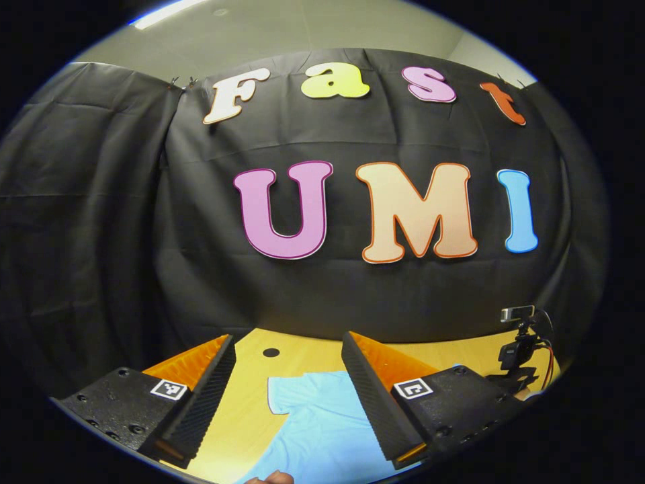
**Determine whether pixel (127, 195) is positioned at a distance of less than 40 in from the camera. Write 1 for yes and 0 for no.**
1

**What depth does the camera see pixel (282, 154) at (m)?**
Roughly 0.563 m.

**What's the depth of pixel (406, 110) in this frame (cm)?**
Estimated at 50.5 cm.

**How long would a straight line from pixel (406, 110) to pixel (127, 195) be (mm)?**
roughly 989 mm

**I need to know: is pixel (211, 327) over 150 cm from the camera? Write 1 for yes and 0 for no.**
0

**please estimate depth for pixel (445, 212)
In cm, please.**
49.0 cm or so.

